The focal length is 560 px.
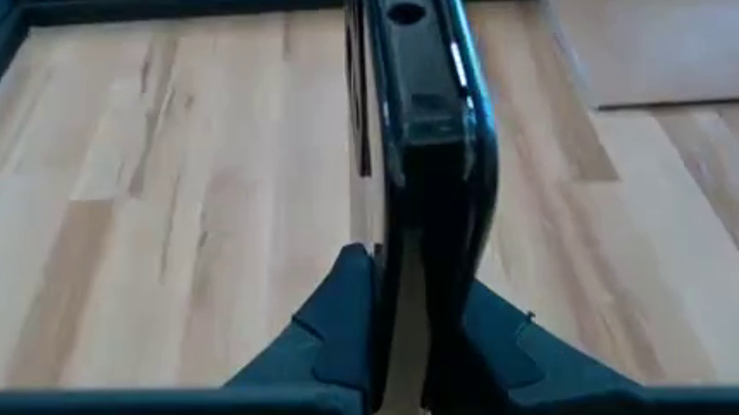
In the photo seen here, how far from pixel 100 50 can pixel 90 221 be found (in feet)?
0.623

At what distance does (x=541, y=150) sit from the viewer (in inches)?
14.76

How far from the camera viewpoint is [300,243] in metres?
0.330

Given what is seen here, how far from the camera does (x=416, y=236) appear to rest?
0.226 ft

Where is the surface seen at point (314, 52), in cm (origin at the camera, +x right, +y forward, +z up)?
(-4.5, 44.9, 12.7)

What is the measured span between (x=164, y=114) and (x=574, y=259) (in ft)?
0.974

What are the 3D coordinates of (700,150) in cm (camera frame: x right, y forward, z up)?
(21.7, 37.3, 3.8)

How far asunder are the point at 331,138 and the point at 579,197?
6.51 inches

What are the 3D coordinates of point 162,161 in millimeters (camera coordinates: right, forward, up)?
(-142, 375, 32)

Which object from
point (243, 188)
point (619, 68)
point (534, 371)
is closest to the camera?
point (534, 371)

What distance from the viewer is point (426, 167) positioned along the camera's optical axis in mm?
65

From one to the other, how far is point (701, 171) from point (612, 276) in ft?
0.362

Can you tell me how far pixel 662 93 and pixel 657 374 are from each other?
0.713 ft

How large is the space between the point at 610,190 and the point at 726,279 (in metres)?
0.078

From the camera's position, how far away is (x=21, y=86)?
1.407 feet

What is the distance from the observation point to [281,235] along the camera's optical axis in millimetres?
335

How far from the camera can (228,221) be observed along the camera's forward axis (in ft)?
1.123

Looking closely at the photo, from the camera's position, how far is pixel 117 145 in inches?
15.13

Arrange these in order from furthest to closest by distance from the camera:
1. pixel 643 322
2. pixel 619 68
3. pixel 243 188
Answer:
pixel 619 68 → pixel 243 188 → pixel 643 322

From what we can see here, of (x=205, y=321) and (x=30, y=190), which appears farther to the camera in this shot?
(x=30, y=190)

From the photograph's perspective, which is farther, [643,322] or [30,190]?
[30,190]

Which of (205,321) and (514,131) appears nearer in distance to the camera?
(205,321)

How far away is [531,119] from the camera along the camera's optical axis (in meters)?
0.393
